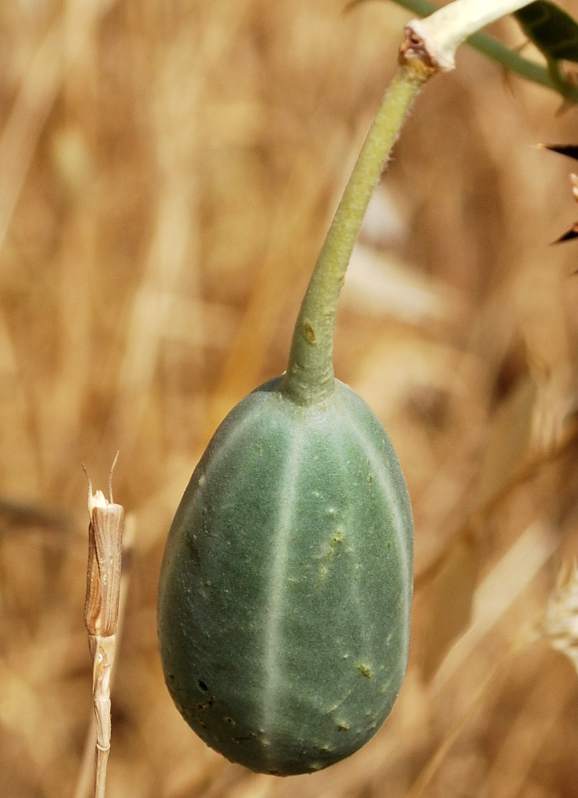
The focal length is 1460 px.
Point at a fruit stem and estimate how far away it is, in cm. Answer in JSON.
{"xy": [341, 246], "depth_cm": 13.4}
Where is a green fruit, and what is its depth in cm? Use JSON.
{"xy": [297, 541], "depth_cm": 14.7}
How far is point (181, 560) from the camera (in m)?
0.156
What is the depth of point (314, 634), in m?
0.152
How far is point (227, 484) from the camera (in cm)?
14.8
